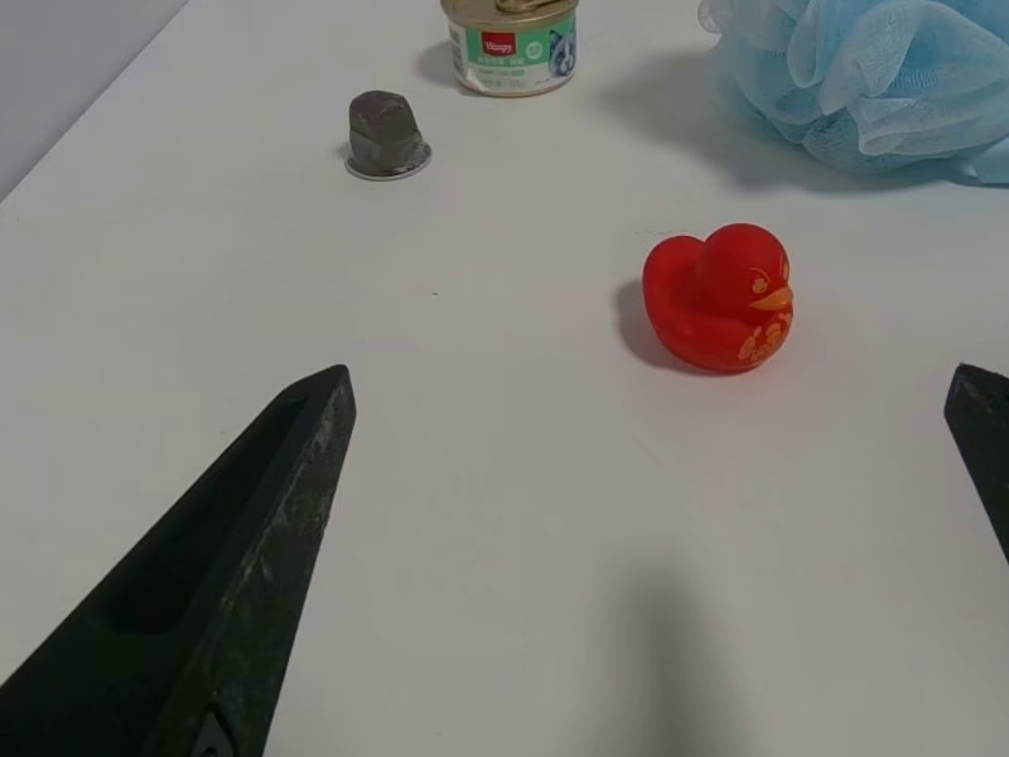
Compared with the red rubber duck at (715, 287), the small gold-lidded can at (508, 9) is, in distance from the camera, farther.
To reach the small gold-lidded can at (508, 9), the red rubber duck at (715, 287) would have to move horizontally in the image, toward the left.
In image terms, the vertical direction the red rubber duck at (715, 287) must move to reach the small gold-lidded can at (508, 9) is up.
